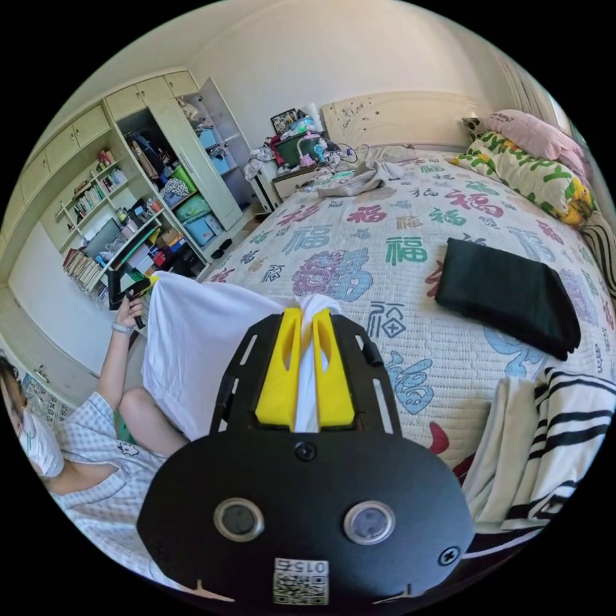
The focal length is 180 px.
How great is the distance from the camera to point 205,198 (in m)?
1.731

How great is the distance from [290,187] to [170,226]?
4.695ft

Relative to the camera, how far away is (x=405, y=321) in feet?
0.907

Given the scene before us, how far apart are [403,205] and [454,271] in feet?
1.218

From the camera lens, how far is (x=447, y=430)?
0.543 feet

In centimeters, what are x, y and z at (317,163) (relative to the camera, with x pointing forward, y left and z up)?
(132.5, -6.7, 138.2)

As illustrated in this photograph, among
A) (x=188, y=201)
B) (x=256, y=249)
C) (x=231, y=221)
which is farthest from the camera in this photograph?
(x=231, y=221)

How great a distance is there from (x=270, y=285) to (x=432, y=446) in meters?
0.467

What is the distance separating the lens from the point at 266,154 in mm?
1402

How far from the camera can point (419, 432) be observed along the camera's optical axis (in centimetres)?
18.0

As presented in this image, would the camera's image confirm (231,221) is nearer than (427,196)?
No

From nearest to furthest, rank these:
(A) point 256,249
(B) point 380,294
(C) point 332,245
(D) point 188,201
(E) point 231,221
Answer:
(B) point 380,294 < (C) point 332,245 < (A) point 256,249 < (D) point 188,201 < (E) point 231,221

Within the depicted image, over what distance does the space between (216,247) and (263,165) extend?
1.187 meters

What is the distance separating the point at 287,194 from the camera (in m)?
1.608

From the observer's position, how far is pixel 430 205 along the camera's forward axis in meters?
0.444

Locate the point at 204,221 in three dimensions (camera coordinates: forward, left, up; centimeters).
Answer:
(192.1, 136.2, 119.4)

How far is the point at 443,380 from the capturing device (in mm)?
204

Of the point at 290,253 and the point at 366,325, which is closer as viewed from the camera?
the point at 366,325

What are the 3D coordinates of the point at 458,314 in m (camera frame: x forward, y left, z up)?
(0.244, -0.251, 0.000)

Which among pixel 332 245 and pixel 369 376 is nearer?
pixel 369 376

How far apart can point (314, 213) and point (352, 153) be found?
3.426 feet

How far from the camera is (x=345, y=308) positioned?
339 millimetres

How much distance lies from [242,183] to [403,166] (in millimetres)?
2392
